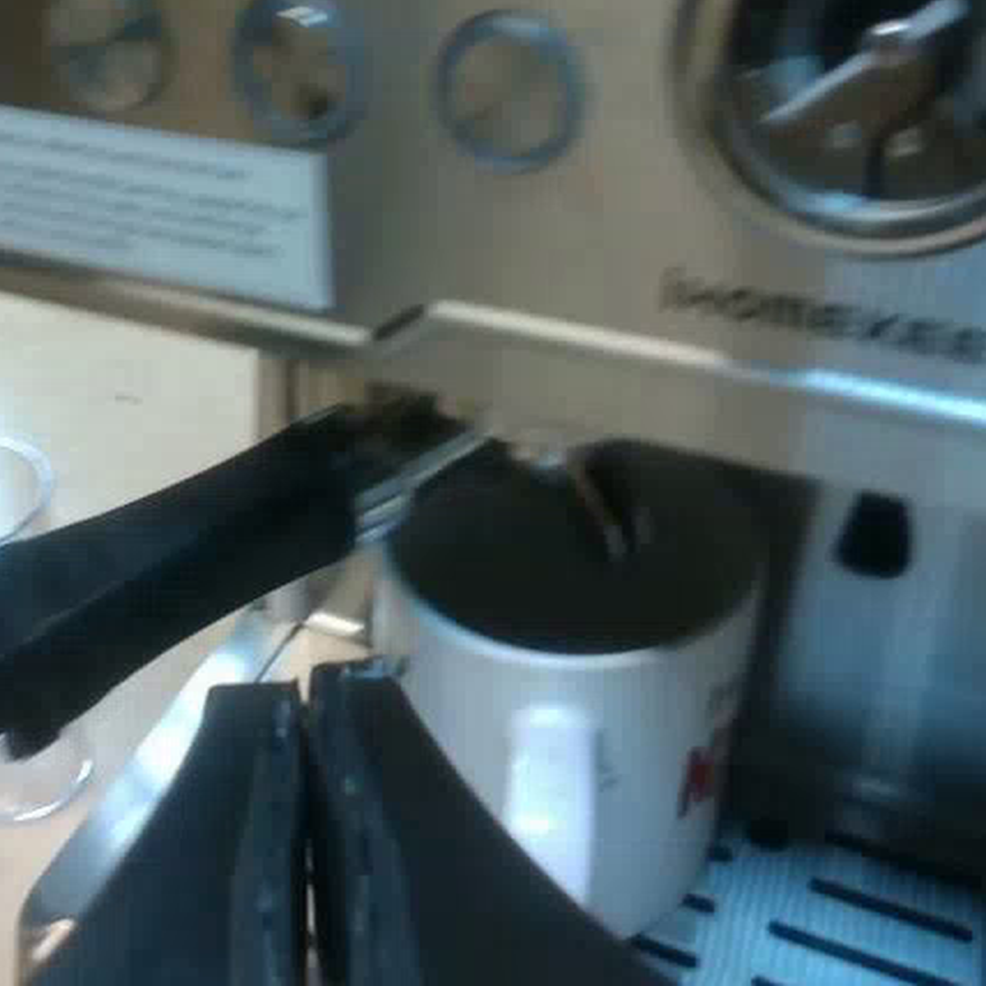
Sliding a ruler held flat across the picture from its bottom edge upward, which of the round button @ x=510, y=97 or the white mug does the ruler reach first?
(1) the round button
(2) the white mug
(2) the white mug
In a y-up frame laid over the photo, is the y component of the offset vector from the round button @ x=510, y=97 toward the white mug positive or negative?
(1) positive
(2) negative
(2) negative
If a radar at the camera scanned the scene, which of the white mug or the round button @ x=510, y=97 would give the shorter echo delay?
(1) the round button
(2) the white mug
(1) the round button
